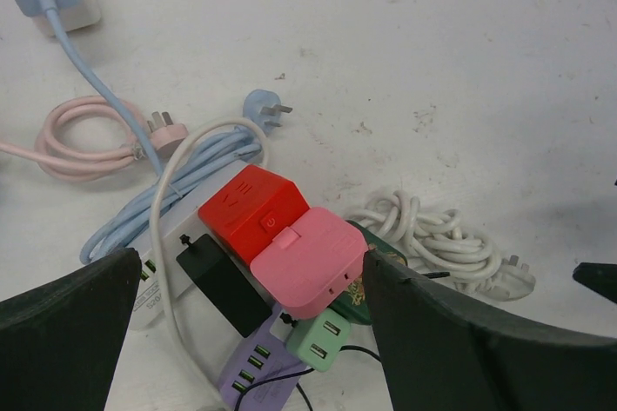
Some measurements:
If crop_x is updated from the pink block @ (306, 267)'s center x to the white power strip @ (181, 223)'s center x, does the crop move toward the right or left?
A. left
B. right
=> A. left
If the pink block @ (306, 267) is nudged a bit to the left in the camera view, does the horizontal gap between it and the white power strip shrink?
A. yes
B. no
=> A. yes
